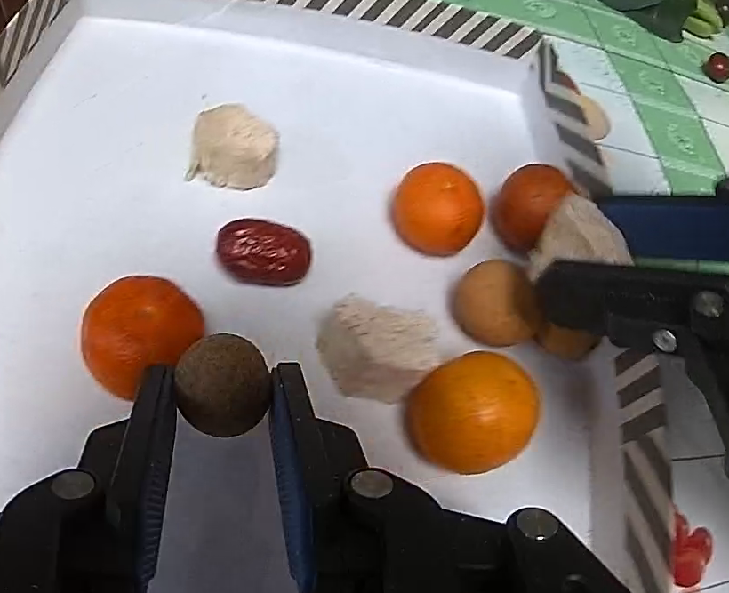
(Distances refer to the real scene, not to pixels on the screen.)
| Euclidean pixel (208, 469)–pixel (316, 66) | 173 millimetres |
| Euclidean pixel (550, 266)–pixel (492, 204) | 79 millimetres |
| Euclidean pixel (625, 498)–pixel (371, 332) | 93 millimetres |
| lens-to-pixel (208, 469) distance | 135 millimetres |
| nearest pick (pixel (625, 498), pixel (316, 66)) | pixel (625, 498) |
